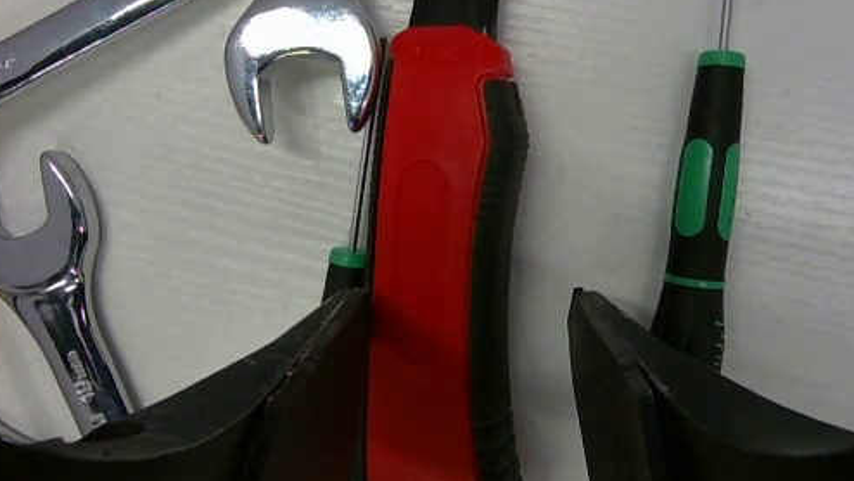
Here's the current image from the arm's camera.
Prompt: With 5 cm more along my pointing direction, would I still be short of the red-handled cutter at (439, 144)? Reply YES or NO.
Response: NO.

